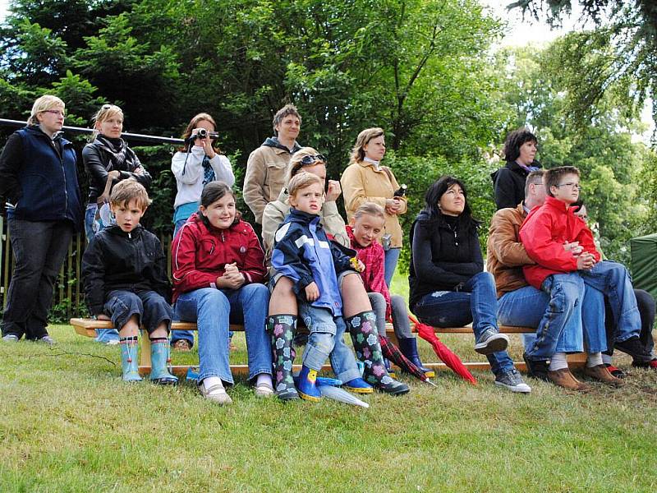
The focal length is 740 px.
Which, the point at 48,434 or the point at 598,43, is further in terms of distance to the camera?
the point at 598,43

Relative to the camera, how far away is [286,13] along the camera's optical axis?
12.7 metres

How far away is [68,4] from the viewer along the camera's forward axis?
1075cm

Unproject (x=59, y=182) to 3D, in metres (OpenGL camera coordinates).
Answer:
(-2.17, 0.51, -5.94)

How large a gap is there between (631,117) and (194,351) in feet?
32.9

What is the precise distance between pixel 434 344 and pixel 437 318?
0.28m

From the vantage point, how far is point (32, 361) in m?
4.73

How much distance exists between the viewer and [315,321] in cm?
422

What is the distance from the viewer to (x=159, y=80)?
10734 millimetres

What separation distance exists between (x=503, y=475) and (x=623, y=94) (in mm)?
11048

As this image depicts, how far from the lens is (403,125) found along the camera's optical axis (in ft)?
43.4

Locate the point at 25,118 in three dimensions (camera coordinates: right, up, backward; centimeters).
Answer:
(-418, 177, -1018)

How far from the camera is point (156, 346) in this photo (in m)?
4.23

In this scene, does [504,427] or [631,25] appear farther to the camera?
[631,25]

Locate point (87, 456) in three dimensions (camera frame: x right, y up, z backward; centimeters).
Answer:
(-94, -82, -287)

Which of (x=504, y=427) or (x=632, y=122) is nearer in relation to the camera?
(x=504, y=427)

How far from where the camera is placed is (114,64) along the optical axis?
1027 cm

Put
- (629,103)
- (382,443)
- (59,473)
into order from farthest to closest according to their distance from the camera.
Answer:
(629,103) > (382,443) > (59,473)

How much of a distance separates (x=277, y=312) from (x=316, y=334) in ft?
0.83

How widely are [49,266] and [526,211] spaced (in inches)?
151

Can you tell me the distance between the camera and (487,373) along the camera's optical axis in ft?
17.2

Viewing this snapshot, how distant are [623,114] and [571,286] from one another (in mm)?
9177

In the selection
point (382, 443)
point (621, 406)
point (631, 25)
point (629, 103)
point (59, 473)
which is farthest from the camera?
point (629, 103)
